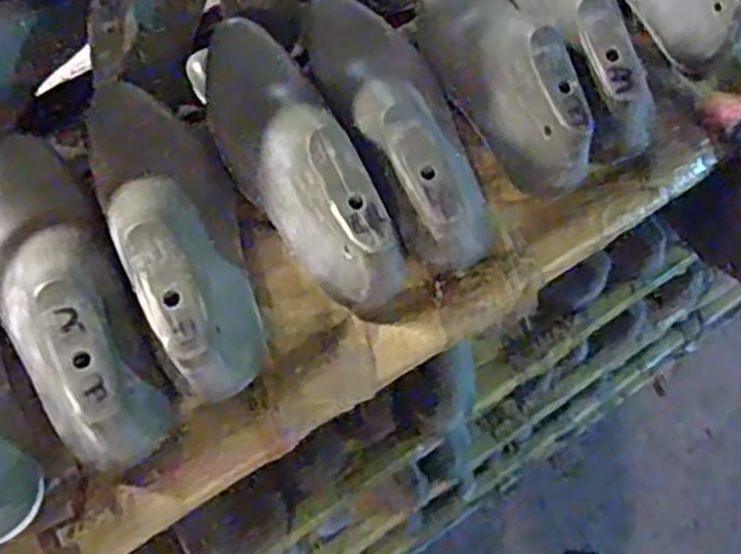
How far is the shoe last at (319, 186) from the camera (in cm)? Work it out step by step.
Edge pixels: (212, 33), (392, 304)
Real span ≈ 20.4 cm
Apparent span = √((392 − 212)² + (304 − 33)²) = 325 px
Focal length ≈ 780 px
Depth = focal length × real span ÷ apparent span = 780 × 20.4 ÷ 325 = 49.0 cm
